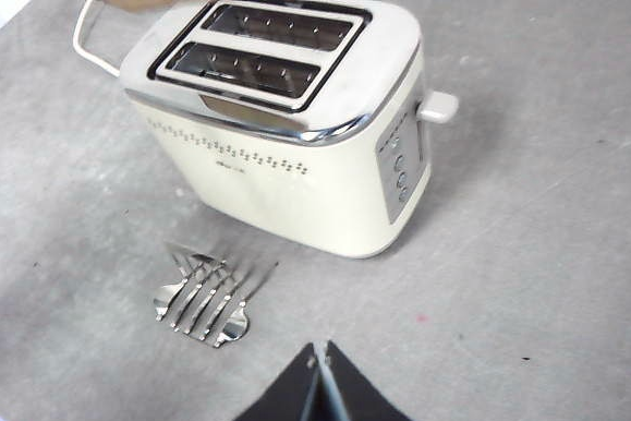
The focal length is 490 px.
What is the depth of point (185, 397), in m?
0.454
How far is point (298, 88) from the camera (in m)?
0.369
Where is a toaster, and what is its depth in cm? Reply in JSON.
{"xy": [291, 153], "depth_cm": 35.2}
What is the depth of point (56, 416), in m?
0.474
